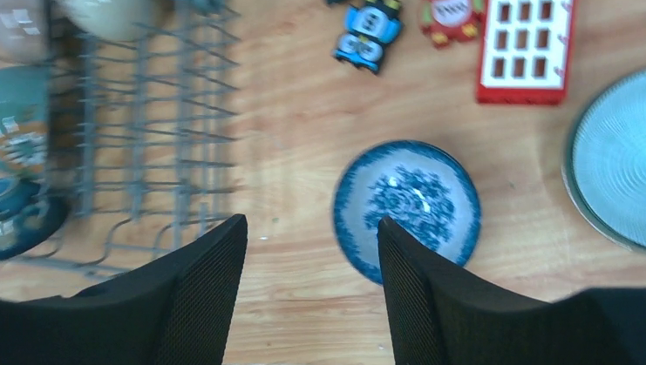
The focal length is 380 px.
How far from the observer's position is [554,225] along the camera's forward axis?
301 mm

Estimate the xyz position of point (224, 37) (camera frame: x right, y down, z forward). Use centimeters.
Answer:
(-11.6, -17.2, 43.8)

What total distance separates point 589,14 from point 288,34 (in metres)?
0.276

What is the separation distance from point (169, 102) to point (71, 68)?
0.670 ft

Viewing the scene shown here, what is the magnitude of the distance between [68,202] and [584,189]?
0.617 metres

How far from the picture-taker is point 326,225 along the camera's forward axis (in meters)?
0.384

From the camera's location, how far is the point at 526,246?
1.015ft

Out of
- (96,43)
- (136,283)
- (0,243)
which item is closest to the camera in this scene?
(136,283)

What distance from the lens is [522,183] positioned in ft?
1.018

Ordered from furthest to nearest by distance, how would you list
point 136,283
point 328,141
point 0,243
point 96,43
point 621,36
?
point 96,43
point 0,243
point 328,141
point 621,36
point 136,283

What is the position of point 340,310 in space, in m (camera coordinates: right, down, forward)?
(0.018, 0.128, 0.378)

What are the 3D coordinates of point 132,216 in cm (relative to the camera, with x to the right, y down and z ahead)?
(-25.3, 4.5, 49.9)

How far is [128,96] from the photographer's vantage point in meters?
0.504

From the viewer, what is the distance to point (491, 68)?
291 mm

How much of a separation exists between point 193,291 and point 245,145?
0.347 metres

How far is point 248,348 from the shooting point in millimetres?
422

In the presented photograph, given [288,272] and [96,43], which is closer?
[288,272]

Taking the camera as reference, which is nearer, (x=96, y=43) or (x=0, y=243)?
(x=0, y=243)

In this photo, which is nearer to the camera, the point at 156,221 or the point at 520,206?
the point at 520,206

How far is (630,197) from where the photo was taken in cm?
22.3

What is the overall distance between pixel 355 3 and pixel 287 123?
13.9 cm

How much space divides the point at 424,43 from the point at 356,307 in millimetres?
261

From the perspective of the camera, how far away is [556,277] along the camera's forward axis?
0.300m
